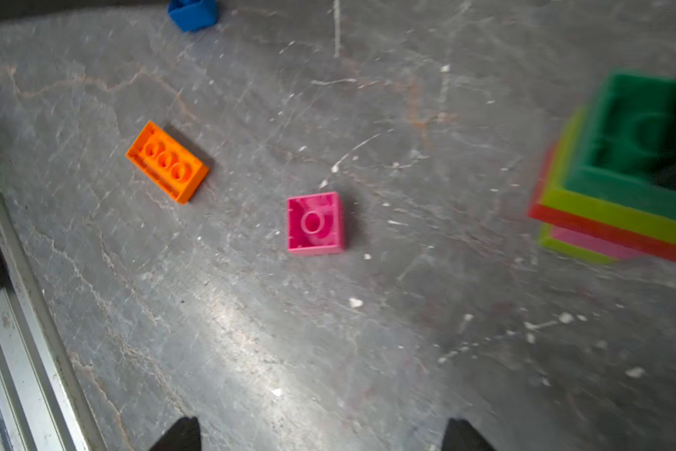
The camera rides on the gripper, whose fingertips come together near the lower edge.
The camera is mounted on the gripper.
Measured against the claw, the blue square brick seen at [194, 2] lies left.
The lateral move that lines the hand up with the metal rail is 23.9 cm left.
As shown by the wrist cam, the gripper reaches the blue square brick seen at [194, 2] in aim by moving up.
The gripper is lined up with the green block once it moves 9.4 cm right and 5.2 cm up.
The fingertips would come level with the pink square brick seen at [315, 223] after a forward move of 13.0 cm.
The sideways correction needed to align the end effector with the pink square brick seen at [315, 223] is 1.0 cm left.
